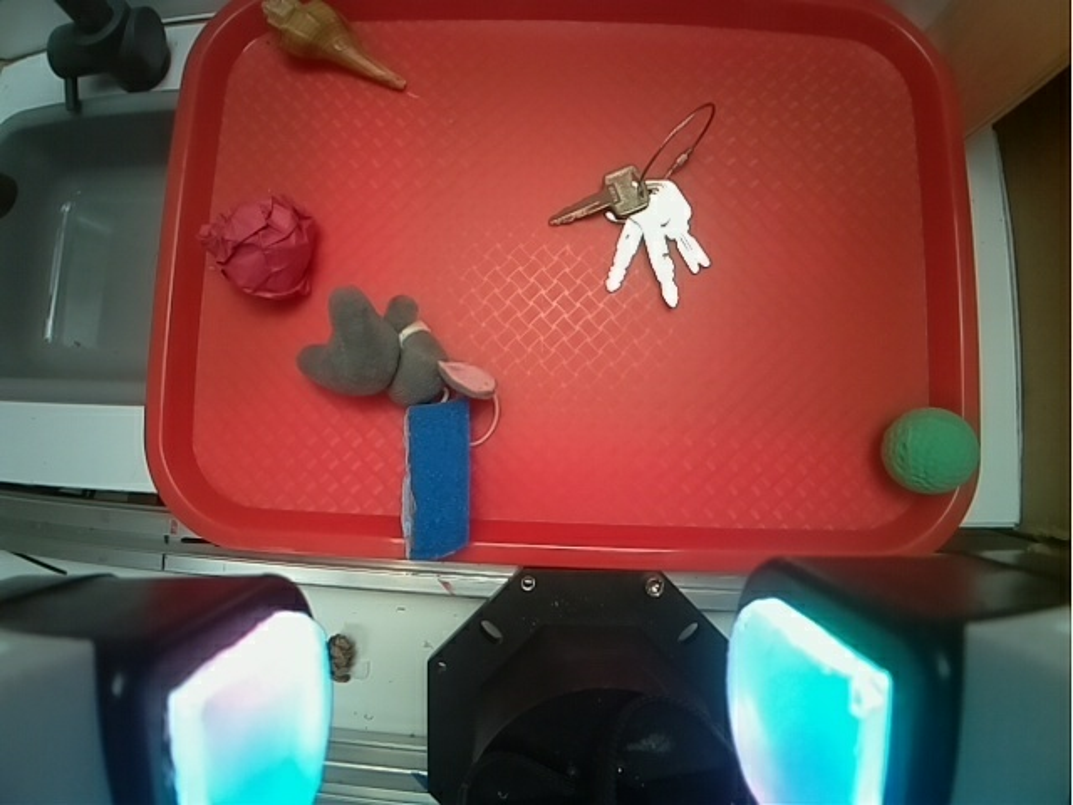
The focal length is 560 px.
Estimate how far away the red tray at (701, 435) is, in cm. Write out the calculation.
Real span ≈ 39.1 cm
Edge pixels: (158, 285), (973, 285)
Apparent span = 973 − 158 = 815 px
Distance = focal length × real span / apparent span = 560 × 39.1 / 815 = 26.9 cm
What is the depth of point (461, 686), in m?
0.230
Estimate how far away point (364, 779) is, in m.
0.250
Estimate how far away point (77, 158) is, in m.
0.292
